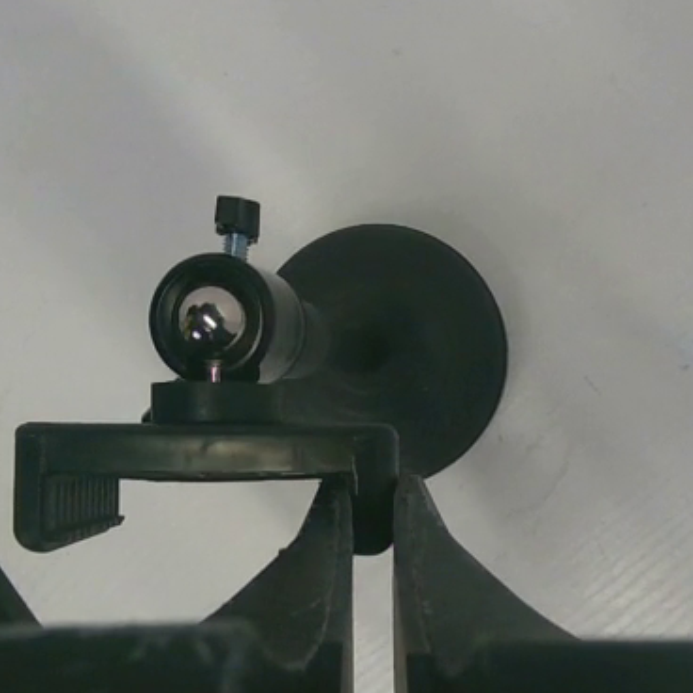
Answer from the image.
Operator: Along the approach axis, how far is the phone stand near (400, 345) ahead of the jaws in m?
Robot: approximately 0.132 m
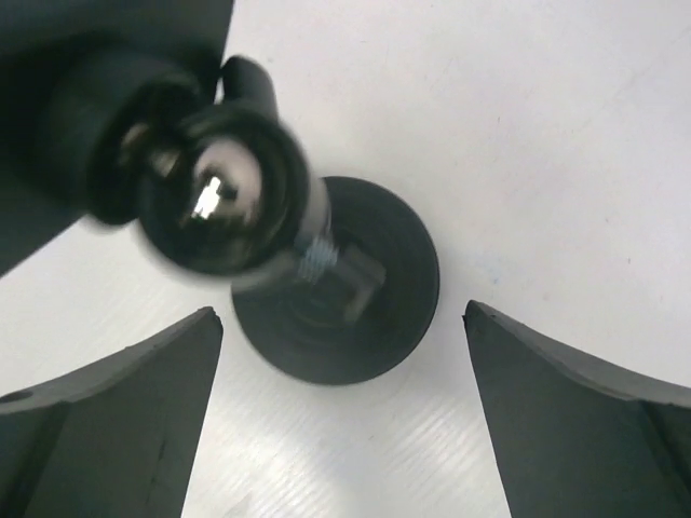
Operator: Along the approach axis, how far is the phone stand near (378, 271) ahead of the jaws in m?
Robot: approximately 0.055 m
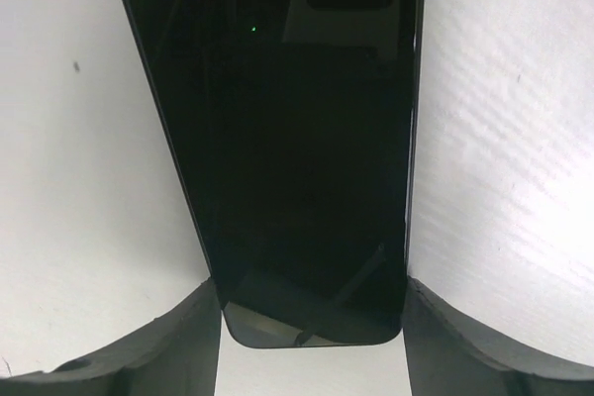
Operator: Along the approach axis, how far is the phone near (297, 157) ahead of the jaws in m?
Robot: approximately 0.010 m
